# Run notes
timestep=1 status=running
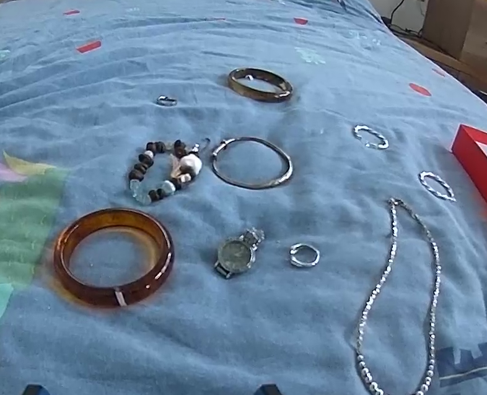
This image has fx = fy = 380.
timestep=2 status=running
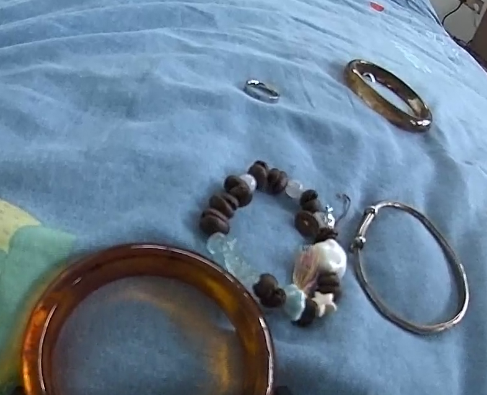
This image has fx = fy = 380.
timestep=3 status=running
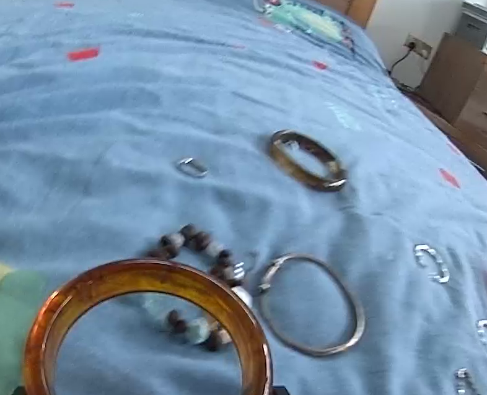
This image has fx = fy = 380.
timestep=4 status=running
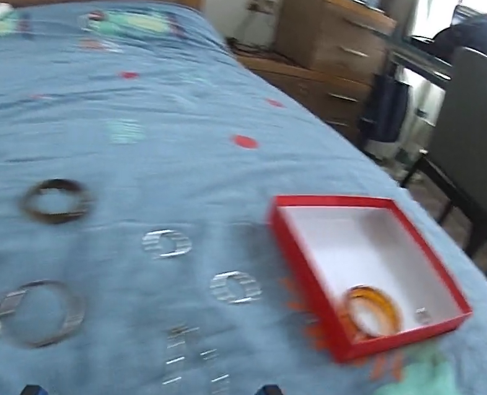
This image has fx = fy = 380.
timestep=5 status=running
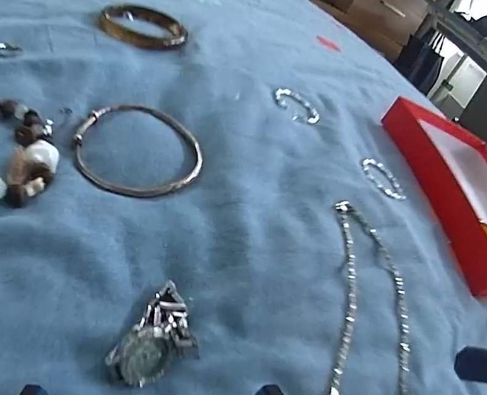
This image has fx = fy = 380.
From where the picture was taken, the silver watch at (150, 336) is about 5.1 inches away.
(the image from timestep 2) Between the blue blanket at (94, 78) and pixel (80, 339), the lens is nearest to pixel (80, 339).
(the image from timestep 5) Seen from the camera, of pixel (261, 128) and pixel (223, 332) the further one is pixel (261, 128).
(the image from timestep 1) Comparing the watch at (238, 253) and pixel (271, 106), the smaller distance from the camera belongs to the watch at (238, 253).
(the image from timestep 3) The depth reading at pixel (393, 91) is 39.8 inches.
